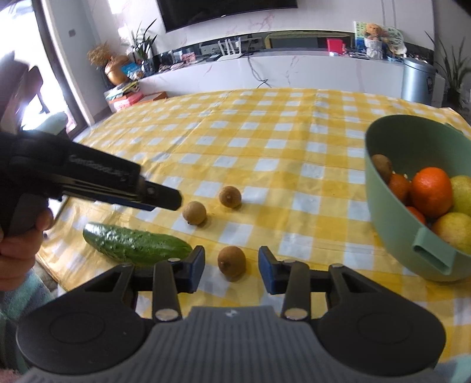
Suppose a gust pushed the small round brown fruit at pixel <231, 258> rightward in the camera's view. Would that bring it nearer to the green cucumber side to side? No.
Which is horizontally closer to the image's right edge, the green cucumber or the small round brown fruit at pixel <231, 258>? The small round brown fruit.
